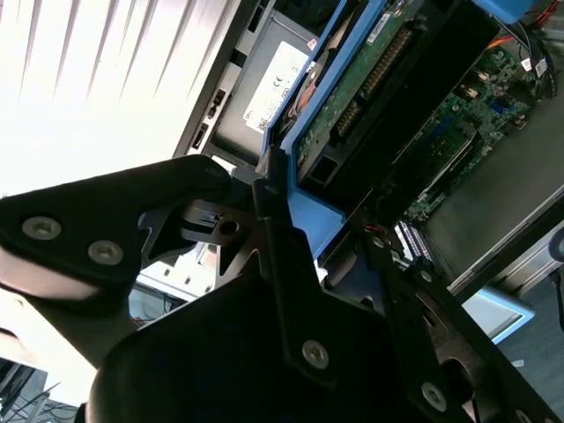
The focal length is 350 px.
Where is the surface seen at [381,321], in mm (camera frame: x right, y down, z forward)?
(25, 28, 87)

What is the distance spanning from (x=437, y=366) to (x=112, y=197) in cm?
8.4

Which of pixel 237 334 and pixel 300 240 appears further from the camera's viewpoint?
pixel 300 240

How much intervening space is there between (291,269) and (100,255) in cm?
4.1

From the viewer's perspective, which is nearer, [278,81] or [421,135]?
[278,81]

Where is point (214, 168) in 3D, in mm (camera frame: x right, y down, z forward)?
(-21, -13, 109)

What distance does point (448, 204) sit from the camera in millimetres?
500

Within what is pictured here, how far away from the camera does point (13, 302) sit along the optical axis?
2.56 inches

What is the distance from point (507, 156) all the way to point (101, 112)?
53.4 cm

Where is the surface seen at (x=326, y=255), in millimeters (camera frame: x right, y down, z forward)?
(18, 18, 136)

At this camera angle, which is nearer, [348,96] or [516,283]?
[348,96]

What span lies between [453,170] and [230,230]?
1.478 ft

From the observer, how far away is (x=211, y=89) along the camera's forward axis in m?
0.288

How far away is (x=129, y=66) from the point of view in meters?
0.439

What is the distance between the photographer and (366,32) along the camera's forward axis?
131 millimetres

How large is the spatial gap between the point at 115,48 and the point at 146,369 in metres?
0.473

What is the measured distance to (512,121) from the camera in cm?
44.2

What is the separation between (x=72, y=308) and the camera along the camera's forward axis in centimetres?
6.6

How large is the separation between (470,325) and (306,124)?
0.097 metres

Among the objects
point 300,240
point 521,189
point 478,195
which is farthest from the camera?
point 478,195

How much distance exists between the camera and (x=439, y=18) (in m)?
0.101

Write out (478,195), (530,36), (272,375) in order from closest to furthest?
(272,375), (530,36), (478,195)

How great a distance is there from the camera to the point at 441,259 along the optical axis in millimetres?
442
